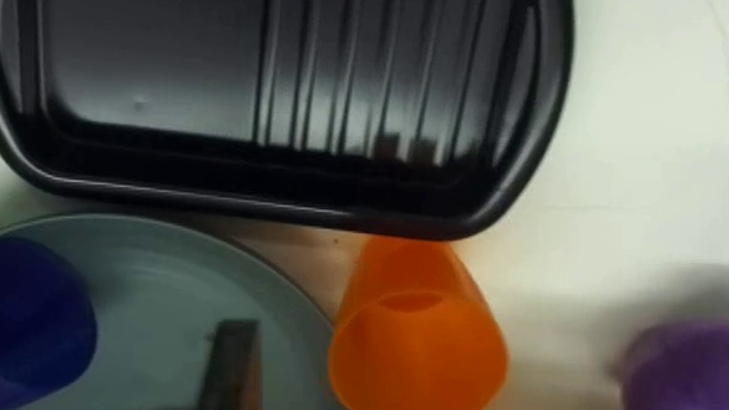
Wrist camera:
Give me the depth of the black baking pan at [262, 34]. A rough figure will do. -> I'd estimate 41 centimetres.
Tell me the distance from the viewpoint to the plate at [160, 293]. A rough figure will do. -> The camera is 47 centimetres from the plate at [160, 293].
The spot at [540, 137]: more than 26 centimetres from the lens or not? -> yep
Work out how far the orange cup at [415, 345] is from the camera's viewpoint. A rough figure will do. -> Somewhere near 46 centimetres.
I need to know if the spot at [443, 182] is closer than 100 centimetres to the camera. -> yep
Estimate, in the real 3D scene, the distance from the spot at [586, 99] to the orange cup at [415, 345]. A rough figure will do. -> Roughly 14 centimetres in a straight line.
